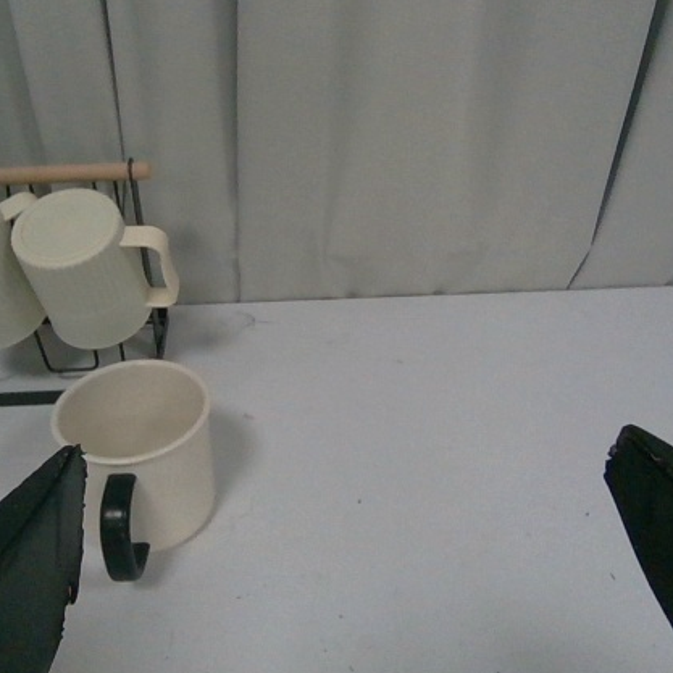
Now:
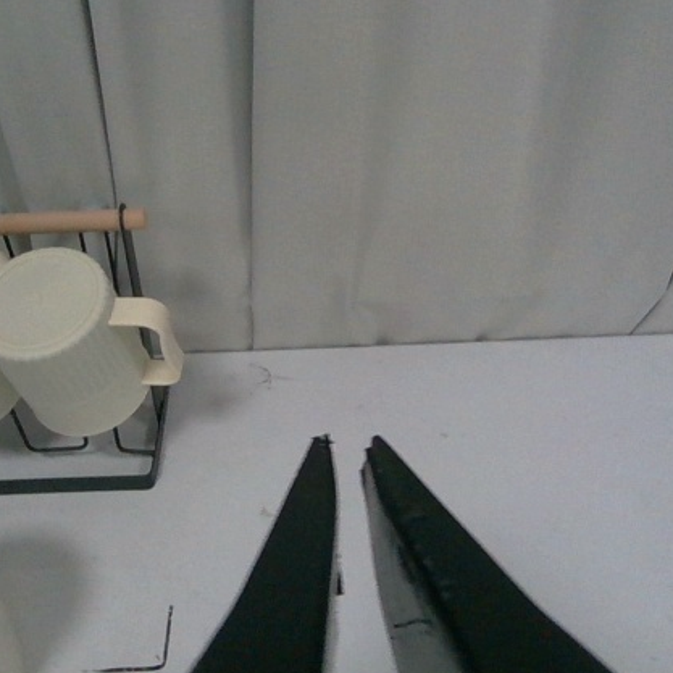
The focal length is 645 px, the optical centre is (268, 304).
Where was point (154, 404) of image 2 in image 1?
[154, 338]
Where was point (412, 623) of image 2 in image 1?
on the gripper
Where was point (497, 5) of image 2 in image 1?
[432, 0]
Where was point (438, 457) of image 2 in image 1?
[393, 378]
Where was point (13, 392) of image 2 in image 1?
[40, 310]
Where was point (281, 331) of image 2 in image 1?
[264, 283]
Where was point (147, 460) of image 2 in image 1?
hidden
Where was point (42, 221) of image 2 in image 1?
[64, 172]
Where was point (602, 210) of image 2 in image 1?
[531, 173]
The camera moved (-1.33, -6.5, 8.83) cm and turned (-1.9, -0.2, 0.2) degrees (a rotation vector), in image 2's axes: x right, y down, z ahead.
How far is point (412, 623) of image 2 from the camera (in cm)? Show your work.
In image 1: it moves with the camera, so can't triangulate
Depth by eye: about 7.5 cm
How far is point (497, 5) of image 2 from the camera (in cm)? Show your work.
In image 1: (432, 0)
Lens distortion: small
Without the rotation = (432, 0) rotated by (1.9, 0.2, -0.2) degrees = (436, -27)
Disparity in x = 436 - 497 = -61 px
Pixels from centre = 436 - 268 = 168 px
Depth = (focal length * move right - pixels from centre * move ahead) / disparity = (645 * (-1.33) - 168 * 8.83) / (-61) = (-857.85 - 1483.44) / (-61) = -2341.29 / (-61) = 38.4 cm
